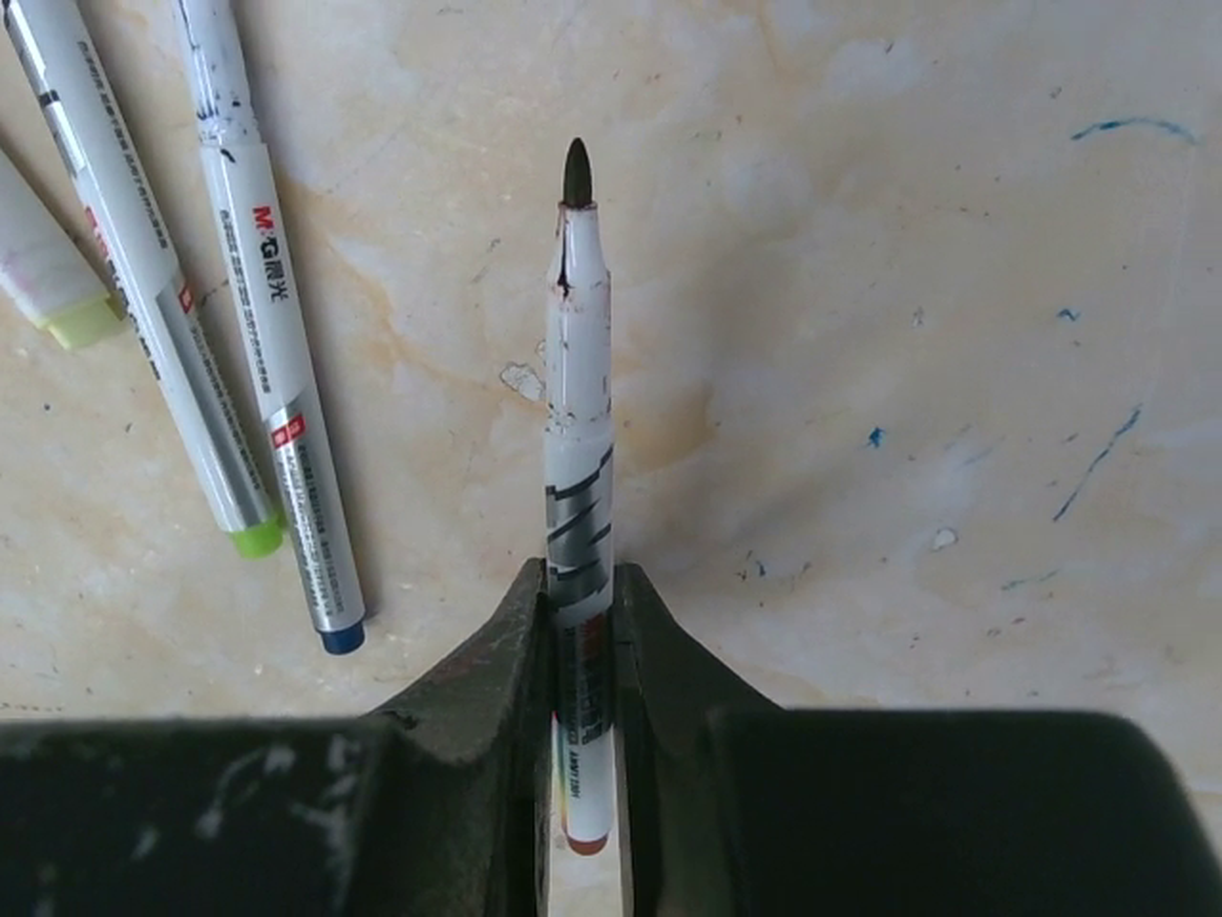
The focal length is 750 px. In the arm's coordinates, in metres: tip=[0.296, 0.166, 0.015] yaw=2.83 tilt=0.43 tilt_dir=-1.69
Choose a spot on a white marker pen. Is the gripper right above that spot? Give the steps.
White marker pen: pixel (579, 434)
Going straight down, the gripper lands at: (591, 566)
Offset right in the image ≈ 0.001 m
Offset up in the image ≈ 0.040 m
Image right, in the arm's axes = (cos(yaw), sin(yaw)) = (cos(2.83), sin(2.83)) = (-0.952, 0.307)
Image up, in the arm's axes = (-sin(yaw), cos(yaw)) = (-0.307, -0.952)
Move = offset right × image right + offset up × image up = 0.001 × (-0.952, 0.307) + 0.040 × (-0.307, -0.952) = (-0.013, -0.038) m
New position = tip + move = (0.296, 0.166) + (-0.013, -0.038) = (0.283, 0.128) m
Distance to move = √((-0.013)² + (-0.038)²) = 0.040 m
Lined up (within 0.02 m)? 0.040 ≥ 0.02, so no
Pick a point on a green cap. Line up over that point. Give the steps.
Green cap: pixel (90, 319)
Going straight down, the gripper lands at: (591, 566)
Offset right in the image ≈ -0.089 m
Offset up in the image ≈ 0.048 m
Image right, in the arm's axes = (cos(yaw), sin(yaw)) = (cos(2.83), sin(2.83)) = (-0.952, 0.307)
Image up, in the arm's axes = (-sin(yaw), cos(yaw)) = (-0.307, -0.952)
Move = offset right × image right + offset up × image up = -0.089 × (-0.952, 0.307) + 0.048 × (-0.307, -0.952) = (0.070, -0.073) m
New position = tip + move = (0.296, 0.166) + (0.070, -0.073) = (0.366, 0.093) m
Distance to move = √(0.070² + (-0.073)²) = 0.101 m
Already lined up (within 0.02 m)? 0.101 ≥ 0.02, so no
